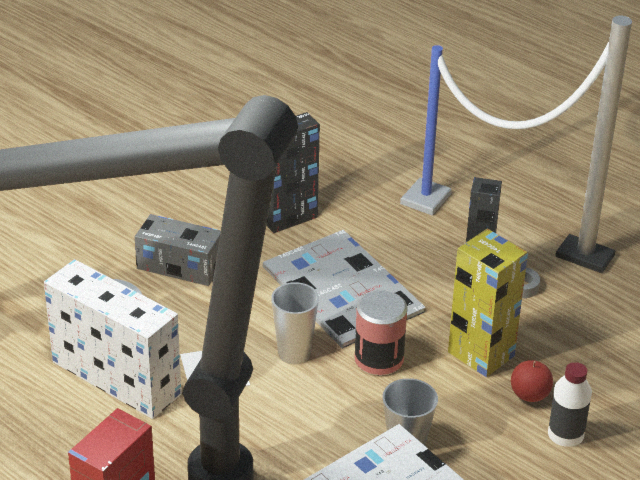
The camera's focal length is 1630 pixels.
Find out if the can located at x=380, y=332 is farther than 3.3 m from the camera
nope
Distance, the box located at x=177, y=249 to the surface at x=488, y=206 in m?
I'd say 0.49 m.
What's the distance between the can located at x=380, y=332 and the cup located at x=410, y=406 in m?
I'd say 0.12 m.
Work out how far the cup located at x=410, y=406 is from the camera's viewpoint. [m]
Estimated at 2.32 m.
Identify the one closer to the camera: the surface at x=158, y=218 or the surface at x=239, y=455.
The surface at x=239, y=455 is closest.
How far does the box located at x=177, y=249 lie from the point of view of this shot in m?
It's roughly 2.55 m from the lens.
